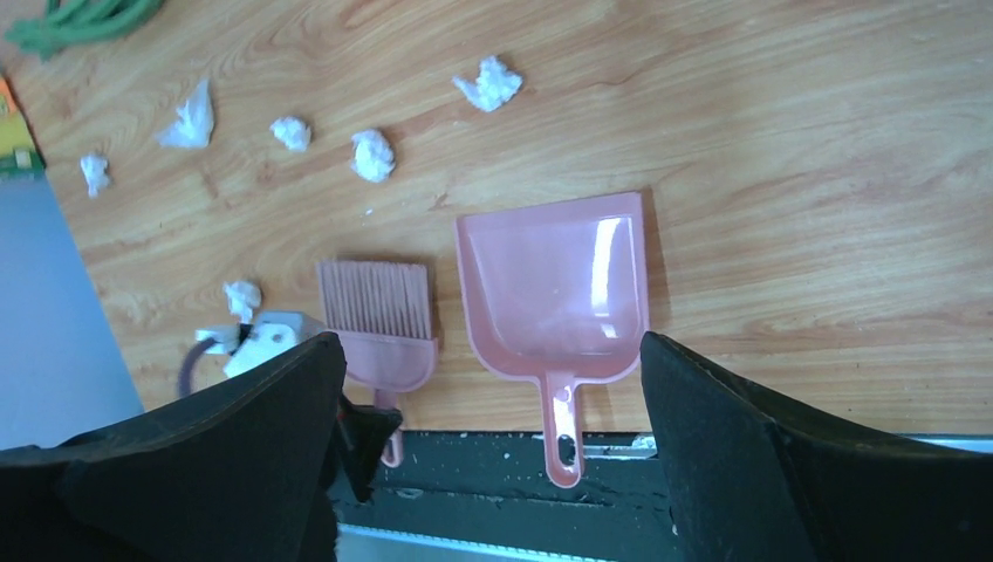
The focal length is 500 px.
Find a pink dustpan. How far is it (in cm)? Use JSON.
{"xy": [553, 275], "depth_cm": 37.4}
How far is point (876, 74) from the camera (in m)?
0.260
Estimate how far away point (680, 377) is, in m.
0.109
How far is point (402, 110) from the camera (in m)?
0.393
